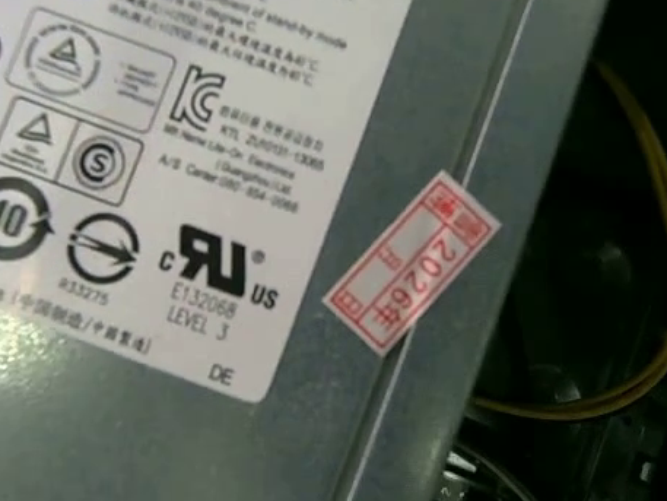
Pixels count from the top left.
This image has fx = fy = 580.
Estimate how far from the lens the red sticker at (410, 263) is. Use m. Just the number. 0.049
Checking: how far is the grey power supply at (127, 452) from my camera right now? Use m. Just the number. 0.046
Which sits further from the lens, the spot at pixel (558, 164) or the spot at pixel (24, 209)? spot at pixel (558, 164)
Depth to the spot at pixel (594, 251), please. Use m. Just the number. 0.212
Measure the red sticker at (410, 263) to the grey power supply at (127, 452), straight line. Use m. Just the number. 0.028
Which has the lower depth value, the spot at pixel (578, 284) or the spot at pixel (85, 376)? spot at pixel (85, 376)
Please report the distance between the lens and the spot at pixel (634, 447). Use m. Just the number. 0.203
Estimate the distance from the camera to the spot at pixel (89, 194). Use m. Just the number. 0.047
